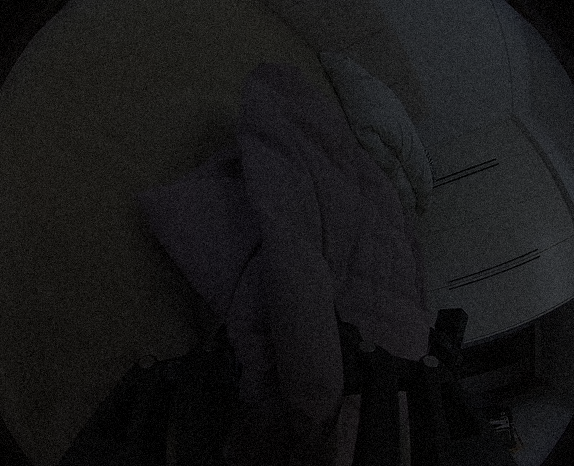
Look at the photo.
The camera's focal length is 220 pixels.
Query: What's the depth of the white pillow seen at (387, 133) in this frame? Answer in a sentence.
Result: Judging by eye, the white pillow seen at (387, 133) is 0.709 m from the camera.
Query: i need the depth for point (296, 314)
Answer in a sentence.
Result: Point (296, 314) appears at a camera distance of 0.070 m.
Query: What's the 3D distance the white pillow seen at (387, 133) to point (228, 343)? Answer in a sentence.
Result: The estimated distance from point (228, 343) to the white pillow seen at (387, 133) is 0.893 m.
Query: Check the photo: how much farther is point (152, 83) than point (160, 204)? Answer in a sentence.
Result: Compared with point (160, 204), point (152, 83) is farther from the lens by 0.030 m.
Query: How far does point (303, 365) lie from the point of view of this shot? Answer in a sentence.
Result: In this image, the depth of point (303, 365) is roughly 0.065 m.
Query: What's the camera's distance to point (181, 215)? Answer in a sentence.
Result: Looking through the camera, point (181, 215) is about 0.090 m away.
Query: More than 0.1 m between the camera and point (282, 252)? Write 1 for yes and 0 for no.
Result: 0
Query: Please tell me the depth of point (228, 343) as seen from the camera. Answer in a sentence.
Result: Point (228, 343) sits 0.081 m from the camera.
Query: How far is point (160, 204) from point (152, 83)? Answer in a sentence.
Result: The distance separating point (160, 204) and point (152, 83) is roughly 0.133 m.
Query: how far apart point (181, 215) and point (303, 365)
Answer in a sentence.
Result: The vector from point (181, 215) to point (303, 365) has a length of 0.079 m.
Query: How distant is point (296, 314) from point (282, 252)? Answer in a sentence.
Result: In the real scene, point (282, 252) and point (296, 314) are separated by 0.022 m, point to point.
